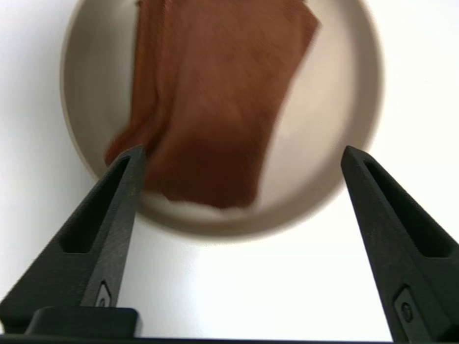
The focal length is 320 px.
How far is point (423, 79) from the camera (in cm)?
25.2
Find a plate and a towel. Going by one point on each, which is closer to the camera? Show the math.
Plate: at (331, 107), depth ≈ 23.9 cm
Towel: at (224, 39), depth ≈ 20.4 cm
Comparison: 20.4 < 23.9
Answer: towel
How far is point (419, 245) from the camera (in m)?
0.089
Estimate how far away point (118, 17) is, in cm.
23.1
